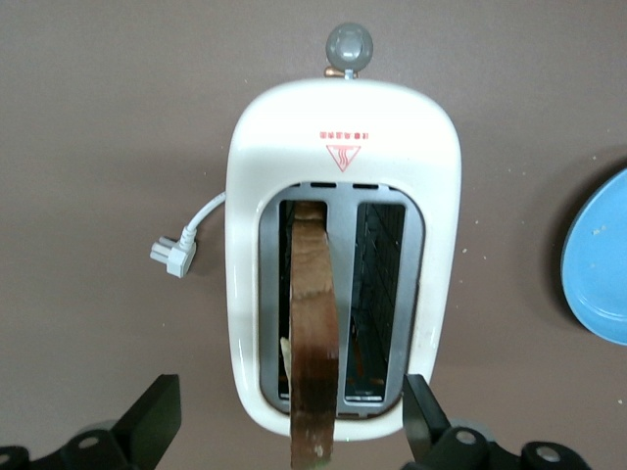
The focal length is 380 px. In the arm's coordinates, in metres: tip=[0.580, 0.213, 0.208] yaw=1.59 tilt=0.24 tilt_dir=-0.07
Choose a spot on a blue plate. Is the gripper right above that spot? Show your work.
Blue plate: pixel (595, 250)
Spot straight below the gripper: (292, 382)
Offset right in the image ≈ 0.277 m
Offset up in the image ≈ -0.022 m (measured parallel to the ground, though from here the point appears above the landing spot)
Image right, in the arm's axes = (cos(yaw), sin(yaw)) = (cos(1.59), sin(1.59)) = (-0.019, 1.000)
Image up, in the arm's axes = (-sin(yaw), cos(yaw)) = (-1.000, -0.019)
Move = offset right × image right + offset up × image up = 0.277 × (-0.019, 1.000) + (-0.022) × (-1.000, -0.019) = (0.017, 0.277) m
New position = tip + move = (0.580, 0.213) + (0.017, 0.277) = (0.597, 0.490) m
Distance to move = √(0.017² + 0.277²) = 0.278 m
Lined up (within 0.02 m)? 0.278 ≥ 0.02, so no
